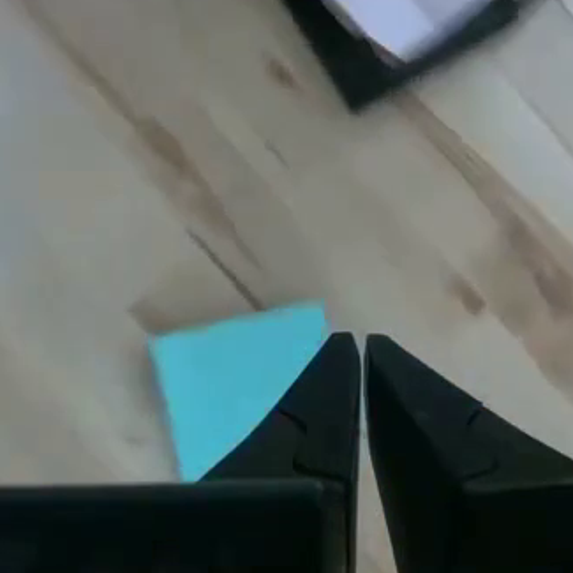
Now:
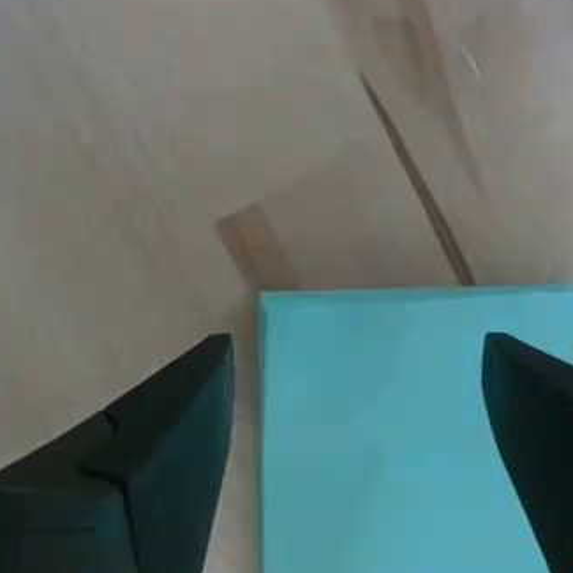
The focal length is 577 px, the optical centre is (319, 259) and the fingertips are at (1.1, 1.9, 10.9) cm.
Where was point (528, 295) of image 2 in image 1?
[289, 312]
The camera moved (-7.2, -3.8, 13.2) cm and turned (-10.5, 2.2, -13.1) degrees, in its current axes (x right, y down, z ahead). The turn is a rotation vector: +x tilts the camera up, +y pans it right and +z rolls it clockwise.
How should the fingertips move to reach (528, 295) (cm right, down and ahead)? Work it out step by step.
Match in image 1: (289, 312)
Lens distortion: small
With the camera's turn undone = (289, 312) rotated by (10.5, -2.2, 13.1) degrees = (268, 196)
Disparity in x = 268 - 528 = -260 px
Pixels from centre = 268 - 319 = -51 px
Depth = (focal length * move right - pixels from centre * move ahead) / disparity = (577 * (-7.2) - (-51) * 13.2) / (-260) = (-4154.4 - (-673.2)) / (-260) = -3481.2 / (-260) = 13.4 cm
Right of the camera = (x - centre x) * depth / focal length = (528 - 319) * 13.4 / 577 = 4.9 cm
Down from the camera = (y - centre y) * depth / focal length = (295 - 259) * 13.4 / 577 = 0.8 cm
From the fingertips = (right, down, depth) - fingertips = (4.9, 0.8, 13.4) - (1.1, 1.9, 10.9) = (3.8, -1.1, 2.5) cm
Between the fingers? no
